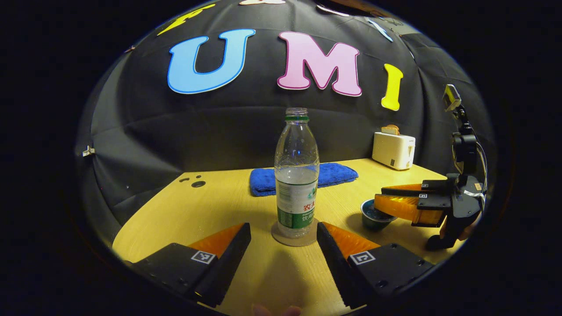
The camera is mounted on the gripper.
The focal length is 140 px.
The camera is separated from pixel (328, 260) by 8.8 centimetres.
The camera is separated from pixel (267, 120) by 44.1 centimetres.
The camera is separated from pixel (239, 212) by 28.9 centimetres.
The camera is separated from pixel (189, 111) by 36.5 centimetres.
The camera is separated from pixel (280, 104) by 42.1 centimetres.
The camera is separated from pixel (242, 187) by 40.8 centimetres.
